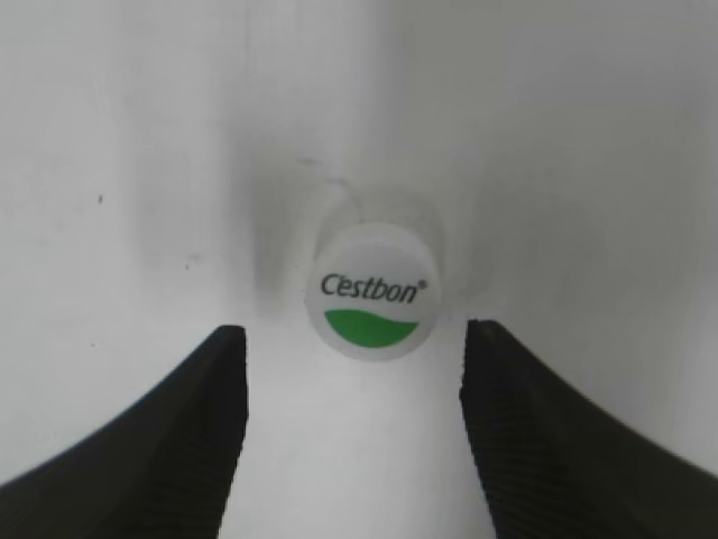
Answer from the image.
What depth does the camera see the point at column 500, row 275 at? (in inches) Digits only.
4.5

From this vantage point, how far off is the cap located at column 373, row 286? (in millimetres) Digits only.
97

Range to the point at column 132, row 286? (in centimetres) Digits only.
12.4

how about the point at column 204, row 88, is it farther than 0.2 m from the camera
no

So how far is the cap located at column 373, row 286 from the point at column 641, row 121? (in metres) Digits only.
0.059

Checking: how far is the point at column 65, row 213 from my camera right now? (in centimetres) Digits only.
12.0

